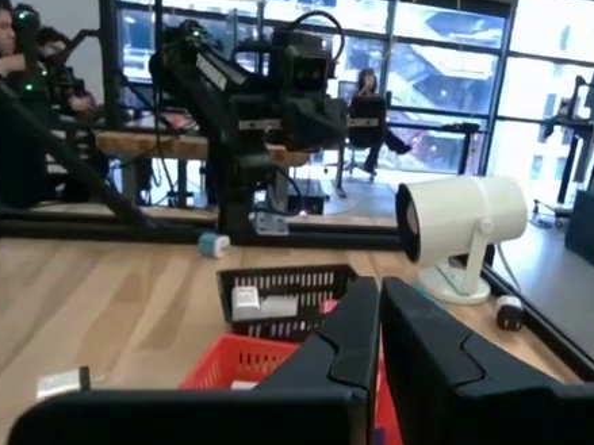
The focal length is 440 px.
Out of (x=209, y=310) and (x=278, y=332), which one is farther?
(x=209, y=310)

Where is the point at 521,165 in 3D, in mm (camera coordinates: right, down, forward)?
(2312, -586, 4311)

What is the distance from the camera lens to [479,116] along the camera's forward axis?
422.4 centimetres

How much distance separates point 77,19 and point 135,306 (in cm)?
298.8

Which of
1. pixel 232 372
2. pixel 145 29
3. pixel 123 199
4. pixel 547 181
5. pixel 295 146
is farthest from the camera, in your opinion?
pixel 547 181

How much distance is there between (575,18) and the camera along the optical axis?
3.982m

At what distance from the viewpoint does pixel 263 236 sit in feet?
2.317

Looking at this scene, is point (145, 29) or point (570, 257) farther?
point (145, 29)

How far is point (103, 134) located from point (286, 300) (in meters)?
1.389

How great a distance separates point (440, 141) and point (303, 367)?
4471 mm

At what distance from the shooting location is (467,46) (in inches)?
160.10

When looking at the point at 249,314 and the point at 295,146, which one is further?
the point at 295,146

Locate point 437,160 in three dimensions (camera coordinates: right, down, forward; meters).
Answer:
(1.401, -0.618, 4.262)

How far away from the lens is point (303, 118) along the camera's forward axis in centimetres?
48.0

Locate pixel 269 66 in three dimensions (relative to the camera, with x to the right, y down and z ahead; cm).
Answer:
(-3.2, -19.7, 56.6)

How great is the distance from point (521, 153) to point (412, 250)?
433.4 cm

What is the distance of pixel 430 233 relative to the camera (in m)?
0.530

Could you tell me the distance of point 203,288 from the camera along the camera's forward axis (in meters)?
0.567

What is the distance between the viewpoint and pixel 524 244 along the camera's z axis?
320.5cm

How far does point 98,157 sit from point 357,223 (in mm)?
1247

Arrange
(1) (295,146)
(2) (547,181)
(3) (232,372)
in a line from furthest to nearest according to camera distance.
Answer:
(2) (547,181) > (1) (295,146) > (3) (232,372)

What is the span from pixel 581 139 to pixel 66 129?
12.058ft

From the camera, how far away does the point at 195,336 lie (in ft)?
1.530
